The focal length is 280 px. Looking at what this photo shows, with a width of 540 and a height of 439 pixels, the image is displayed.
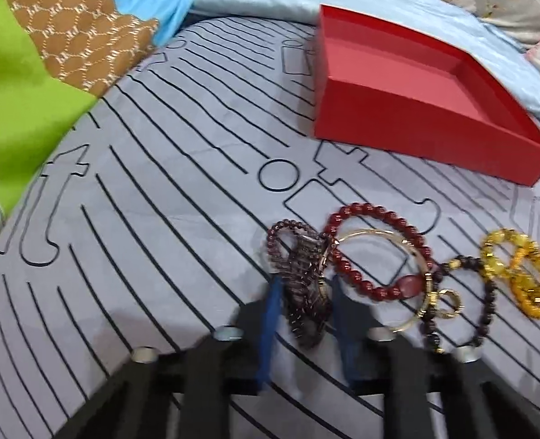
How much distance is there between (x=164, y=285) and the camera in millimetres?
126

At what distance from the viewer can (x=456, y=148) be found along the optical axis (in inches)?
6.83

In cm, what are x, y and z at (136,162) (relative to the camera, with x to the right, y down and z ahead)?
(-8.8, -3.6, 16.5)

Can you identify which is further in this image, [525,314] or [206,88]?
[206,88]

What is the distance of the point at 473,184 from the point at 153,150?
0.24 meters

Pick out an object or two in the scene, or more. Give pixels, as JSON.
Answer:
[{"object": "purple bracelet", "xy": [304, 290]}]

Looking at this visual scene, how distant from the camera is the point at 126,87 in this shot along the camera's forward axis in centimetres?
21.3

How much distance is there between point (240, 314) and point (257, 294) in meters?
0.04

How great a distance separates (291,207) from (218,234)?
0.143ft

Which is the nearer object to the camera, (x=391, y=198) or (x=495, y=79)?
(x=391, y=198)

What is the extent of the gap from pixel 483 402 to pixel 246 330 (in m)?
0.07

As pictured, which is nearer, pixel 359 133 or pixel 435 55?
pixel 359 133

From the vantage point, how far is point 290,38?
0.994ft

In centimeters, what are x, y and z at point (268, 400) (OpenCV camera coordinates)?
(-0.3, 7.8, 10.2)

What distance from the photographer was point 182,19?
0.32m

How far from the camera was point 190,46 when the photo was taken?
0.880 ft

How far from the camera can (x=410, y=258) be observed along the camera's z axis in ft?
0.47

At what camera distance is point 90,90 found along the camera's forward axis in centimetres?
21.6
